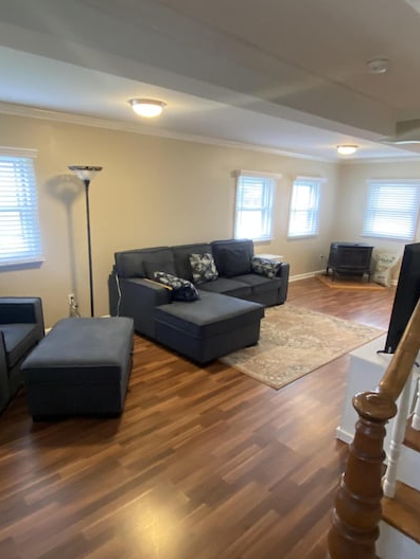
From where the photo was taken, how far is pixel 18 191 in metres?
3.48

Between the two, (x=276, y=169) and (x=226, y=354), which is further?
(x=276, y=169)

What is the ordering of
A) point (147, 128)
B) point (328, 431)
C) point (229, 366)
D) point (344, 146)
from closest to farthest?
point (328, 431) < point (229, 366) < point (147, 128) < point (344, 146)

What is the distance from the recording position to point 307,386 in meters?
3.02

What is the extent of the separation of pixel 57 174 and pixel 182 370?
233 cm

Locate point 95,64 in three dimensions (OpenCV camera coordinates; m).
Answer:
(-0.52, -0.97, 1.69)

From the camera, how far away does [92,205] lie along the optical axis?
3987 millimetres

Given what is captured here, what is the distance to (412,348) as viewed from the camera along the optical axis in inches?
46.3

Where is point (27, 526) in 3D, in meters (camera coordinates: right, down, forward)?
(-0.87, 1.18, 1.64)

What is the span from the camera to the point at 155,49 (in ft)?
5.63

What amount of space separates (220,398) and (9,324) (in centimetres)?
187

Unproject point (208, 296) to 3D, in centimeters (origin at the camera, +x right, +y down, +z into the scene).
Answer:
(-2, 20, 386)

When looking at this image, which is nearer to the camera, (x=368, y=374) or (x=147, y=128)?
(x=368, y=374)

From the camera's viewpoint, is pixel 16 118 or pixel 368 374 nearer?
pixel 368 374

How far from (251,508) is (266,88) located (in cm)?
240

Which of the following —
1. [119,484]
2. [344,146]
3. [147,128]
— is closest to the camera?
[119,484]

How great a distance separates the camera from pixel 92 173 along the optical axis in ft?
11.8

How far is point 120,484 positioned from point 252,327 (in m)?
2.08

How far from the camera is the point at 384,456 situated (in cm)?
111

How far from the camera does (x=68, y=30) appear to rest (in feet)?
4.81

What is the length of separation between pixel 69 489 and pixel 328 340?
3.03 m

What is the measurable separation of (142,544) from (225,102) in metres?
2.49

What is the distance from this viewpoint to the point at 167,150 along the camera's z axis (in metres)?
4.55
